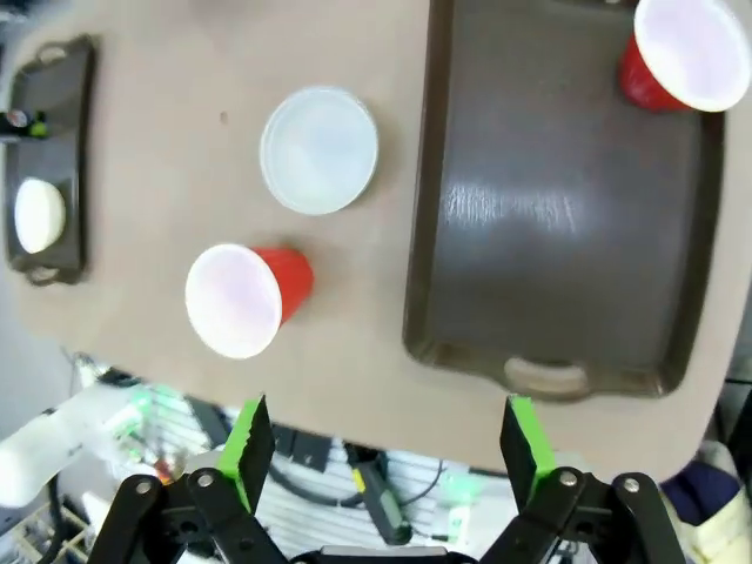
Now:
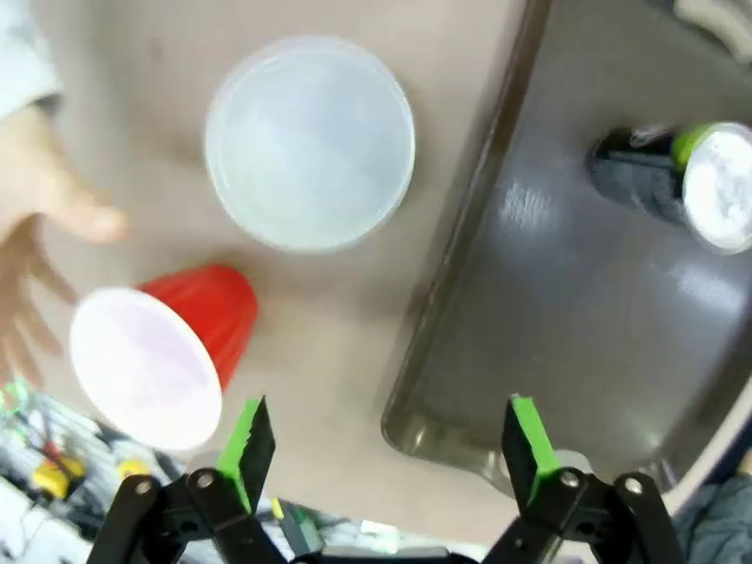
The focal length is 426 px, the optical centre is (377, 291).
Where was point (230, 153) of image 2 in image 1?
[278, 172]
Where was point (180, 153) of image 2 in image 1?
[249, 182]
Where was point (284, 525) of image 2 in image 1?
[367, 496]
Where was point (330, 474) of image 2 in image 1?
[382, 403]
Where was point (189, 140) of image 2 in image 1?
[253, 172]
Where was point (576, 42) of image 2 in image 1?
[474, 48]
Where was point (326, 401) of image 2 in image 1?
[368, 337]
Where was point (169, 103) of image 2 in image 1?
[237, 152]
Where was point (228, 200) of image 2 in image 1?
[278, 196]
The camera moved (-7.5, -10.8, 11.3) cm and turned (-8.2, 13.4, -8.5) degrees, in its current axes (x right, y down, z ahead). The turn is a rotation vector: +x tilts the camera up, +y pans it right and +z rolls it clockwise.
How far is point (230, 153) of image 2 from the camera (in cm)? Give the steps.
In image 1: (278, 172)
Lens distortion: too large to triangulate
Depth ~ 23.9 cm
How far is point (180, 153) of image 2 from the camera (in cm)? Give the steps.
In image 1: (249, 182)
Lens distortion: too large to triangulate
Depth ~ 26.3 cm
